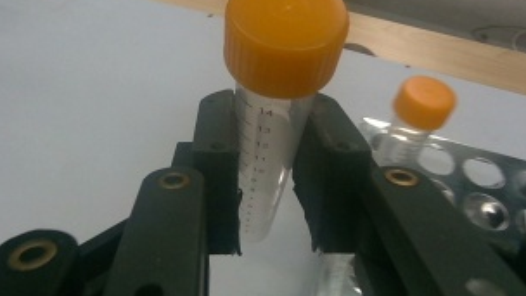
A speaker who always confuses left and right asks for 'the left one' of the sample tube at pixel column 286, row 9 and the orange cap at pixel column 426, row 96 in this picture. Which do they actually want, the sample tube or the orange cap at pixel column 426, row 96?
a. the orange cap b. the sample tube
a

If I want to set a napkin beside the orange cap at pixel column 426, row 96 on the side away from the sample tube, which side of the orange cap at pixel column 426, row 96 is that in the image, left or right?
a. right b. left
a

